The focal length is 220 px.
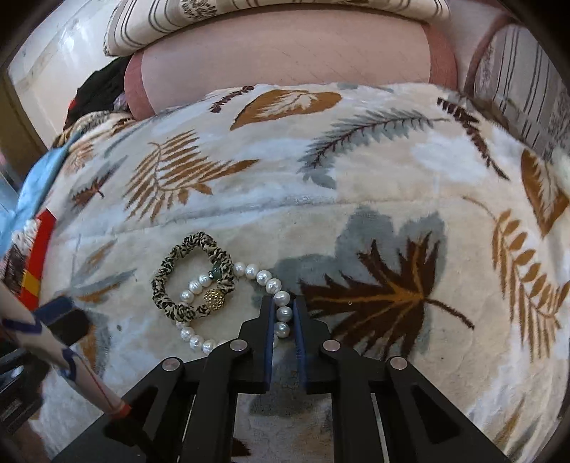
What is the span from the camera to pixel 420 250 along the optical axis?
0.423 feet

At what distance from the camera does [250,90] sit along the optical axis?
30.9cm

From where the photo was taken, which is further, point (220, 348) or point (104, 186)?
point (104, 186)

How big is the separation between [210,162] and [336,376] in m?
0.206

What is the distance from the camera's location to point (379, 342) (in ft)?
0.349

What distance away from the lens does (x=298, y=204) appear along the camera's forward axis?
0.525ft

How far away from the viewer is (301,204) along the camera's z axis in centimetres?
16.0

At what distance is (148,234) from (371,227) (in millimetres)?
178

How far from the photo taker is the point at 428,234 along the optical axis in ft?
0.436

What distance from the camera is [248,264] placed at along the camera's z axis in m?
0.141

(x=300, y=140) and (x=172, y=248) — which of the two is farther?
(x=300, y=140)

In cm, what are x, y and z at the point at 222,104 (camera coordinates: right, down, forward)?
(-9.4, -22.7, 28.8)

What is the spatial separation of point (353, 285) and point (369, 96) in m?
0.293

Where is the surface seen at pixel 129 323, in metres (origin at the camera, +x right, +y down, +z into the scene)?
(-0.112, 0.057, 0.126)

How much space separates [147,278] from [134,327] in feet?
0.130

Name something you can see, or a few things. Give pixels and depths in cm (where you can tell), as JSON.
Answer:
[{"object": "pearl bracelet", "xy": [232, 306]}, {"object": "leaf-print blanket", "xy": [356, 178], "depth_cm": 16.6}, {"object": "small green bead", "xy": [214, 274], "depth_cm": 13.6}, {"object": "leopard-print scrunchie", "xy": [189, 278], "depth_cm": 14.0}]

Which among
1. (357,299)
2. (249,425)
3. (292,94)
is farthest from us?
(292,94)

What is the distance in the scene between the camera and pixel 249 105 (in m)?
0.257
